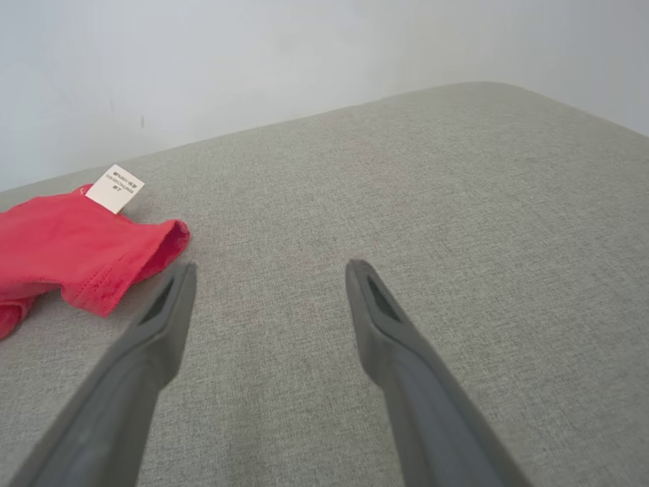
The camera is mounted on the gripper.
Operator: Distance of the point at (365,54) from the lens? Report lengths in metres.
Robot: 0.580 metres
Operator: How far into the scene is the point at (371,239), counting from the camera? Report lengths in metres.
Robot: 0.231 metres
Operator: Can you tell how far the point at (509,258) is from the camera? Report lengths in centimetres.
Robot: 21.2 centimetres
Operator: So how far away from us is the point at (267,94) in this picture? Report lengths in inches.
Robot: 22.8 inches
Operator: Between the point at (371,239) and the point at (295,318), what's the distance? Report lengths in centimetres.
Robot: 7.2 centimetres
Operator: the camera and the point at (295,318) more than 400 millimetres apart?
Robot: No
